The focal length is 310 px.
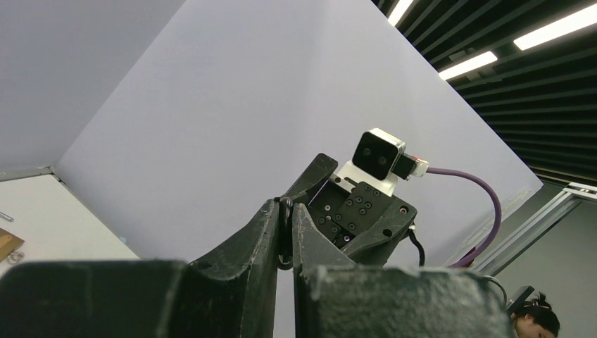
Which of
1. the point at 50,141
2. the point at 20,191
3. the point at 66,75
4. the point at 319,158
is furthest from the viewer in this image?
the point at 50,141

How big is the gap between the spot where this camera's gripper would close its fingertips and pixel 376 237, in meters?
0.122

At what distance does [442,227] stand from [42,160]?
1.125 m

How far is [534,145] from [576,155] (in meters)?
0.414

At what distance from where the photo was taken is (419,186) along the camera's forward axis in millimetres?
843

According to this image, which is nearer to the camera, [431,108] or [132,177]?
[431,108]

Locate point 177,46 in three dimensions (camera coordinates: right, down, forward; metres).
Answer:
(-0.320, -0.340, 0.814)

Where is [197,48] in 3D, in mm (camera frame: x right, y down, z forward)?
(-266, -331, 812)

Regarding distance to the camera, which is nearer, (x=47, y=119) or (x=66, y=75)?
(x=66, y=75)

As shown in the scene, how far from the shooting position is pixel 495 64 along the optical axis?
2735mm

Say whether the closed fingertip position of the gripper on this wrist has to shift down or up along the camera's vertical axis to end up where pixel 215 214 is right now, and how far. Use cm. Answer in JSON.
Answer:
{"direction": "down", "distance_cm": 10.1}

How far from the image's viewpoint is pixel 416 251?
871 mm

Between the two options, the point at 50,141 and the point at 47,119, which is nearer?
the point at 47,119

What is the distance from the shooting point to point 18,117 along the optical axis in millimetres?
657

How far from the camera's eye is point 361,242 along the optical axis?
0.766 ft

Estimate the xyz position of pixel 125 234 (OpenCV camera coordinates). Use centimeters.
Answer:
(-50.3, 18.2, 88.9)

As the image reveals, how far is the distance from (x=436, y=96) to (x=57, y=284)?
2.883ft

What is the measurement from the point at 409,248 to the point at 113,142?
897 mm

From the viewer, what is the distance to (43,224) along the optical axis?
0.703 m

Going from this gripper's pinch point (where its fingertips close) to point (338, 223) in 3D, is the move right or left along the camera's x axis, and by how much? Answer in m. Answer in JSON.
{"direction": "right", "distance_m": 0.044}

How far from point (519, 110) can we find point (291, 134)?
3.233 metres

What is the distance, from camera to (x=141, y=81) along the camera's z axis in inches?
32.78

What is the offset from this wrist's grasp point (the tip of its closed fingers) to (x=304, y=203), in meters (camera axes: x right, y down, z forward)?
(0.012, 0.011, 0.130)

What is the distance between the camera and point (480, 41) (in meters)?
2.677

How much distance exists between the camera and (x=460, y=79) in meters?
3.350

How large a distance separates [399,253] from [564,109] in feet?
8.923

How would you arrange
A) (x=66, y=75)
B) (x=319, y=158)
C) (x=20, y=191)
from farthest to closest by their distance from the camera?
(x=20, y=191), (x=66, y=75), (x=319, y=158)
